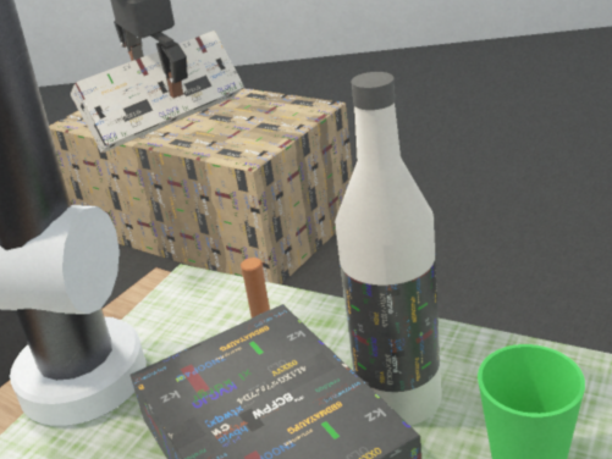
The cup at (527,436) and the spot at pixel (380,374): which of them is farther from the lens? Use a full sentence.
Looking at the cup at (527,436) and the spot at pixel (380,374), the one further back is the spot at pixel (380,374).
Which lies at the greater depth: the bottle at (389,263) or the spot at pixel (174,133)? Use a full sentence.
Comparing how far the bottle at (389,263) and the spot at pixel (174,133) are from the camera, the farther is the spot at pixel (174,133).
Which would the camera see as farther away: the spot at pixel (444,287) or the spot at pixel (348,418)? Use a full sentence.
As for the spot at pixel (444,287) and the spot at pixel (348,418), the farther away is the spot at pixel (444,287).
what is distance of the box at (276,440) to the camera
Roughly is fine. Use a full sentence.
The box at (276,440) is at a depth of 59 cm.
